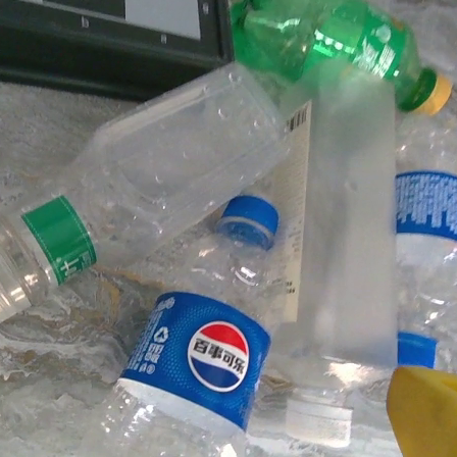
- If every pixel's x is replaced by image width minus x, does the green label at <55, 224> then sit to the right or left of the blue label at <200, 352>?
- Right.
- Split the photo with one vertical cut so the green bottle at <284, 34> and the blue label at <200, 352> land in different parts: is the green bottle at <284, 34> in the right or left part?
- Right.
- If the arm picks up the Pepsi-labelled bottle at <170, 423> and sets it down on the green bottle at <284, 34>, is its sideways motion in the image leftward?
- No.
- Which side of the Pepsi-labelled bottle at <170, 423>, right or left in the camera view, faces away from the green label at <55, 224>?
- Right.
